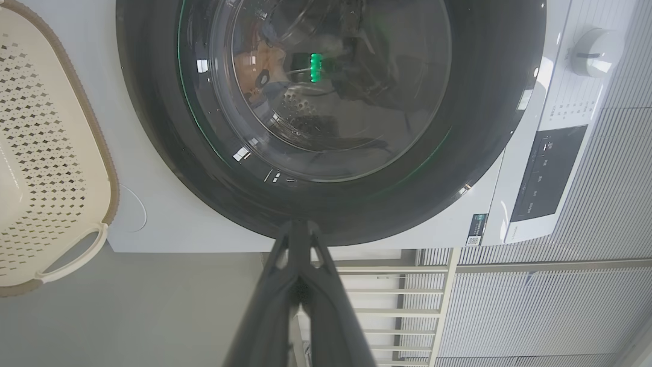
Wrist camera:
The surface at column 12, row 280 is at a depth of 10.6 in.
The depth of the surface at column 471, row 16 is 11.6 in.
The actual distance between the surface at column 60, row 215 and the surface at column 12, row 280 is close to 4.5 in.
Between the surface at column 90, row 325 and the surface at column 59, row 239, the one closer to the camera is the surface at column 59, row 239.
